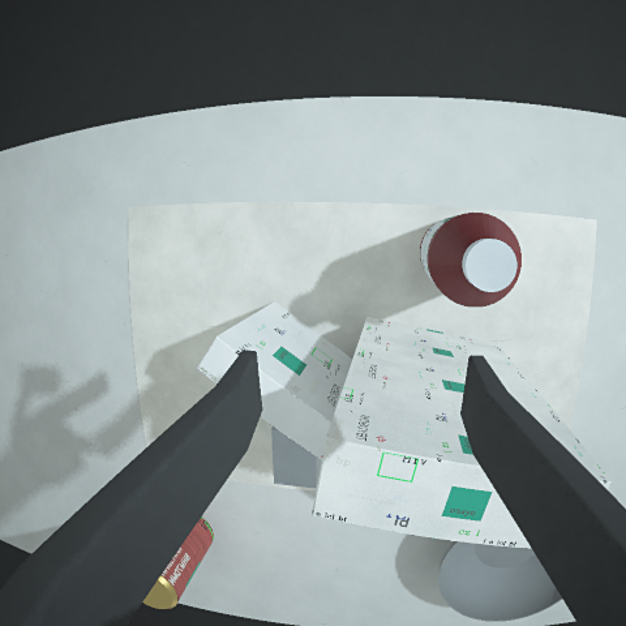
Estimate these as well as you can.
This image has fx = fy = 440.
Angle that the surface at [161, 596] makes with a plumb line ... 90 degrees
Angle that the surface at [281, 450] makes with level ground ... 0 degrees
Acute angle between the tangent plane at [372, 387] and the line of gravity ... 0 degrees
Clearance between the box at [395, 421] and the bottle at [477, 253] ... 1.7 in
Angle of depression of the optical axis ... 75 degrees
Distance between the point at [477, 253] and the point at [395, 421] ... 4.2 in
